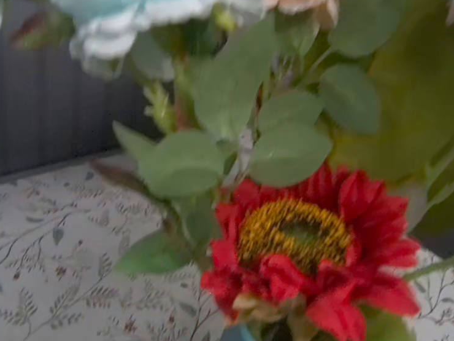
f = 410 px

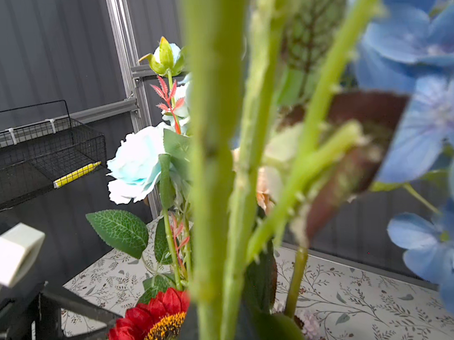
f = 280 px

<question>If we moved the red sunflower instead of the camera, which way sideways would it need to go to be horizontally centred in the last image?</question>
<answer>right</answer>
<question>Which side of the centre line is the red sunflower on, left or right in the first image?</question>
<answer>right</answer>
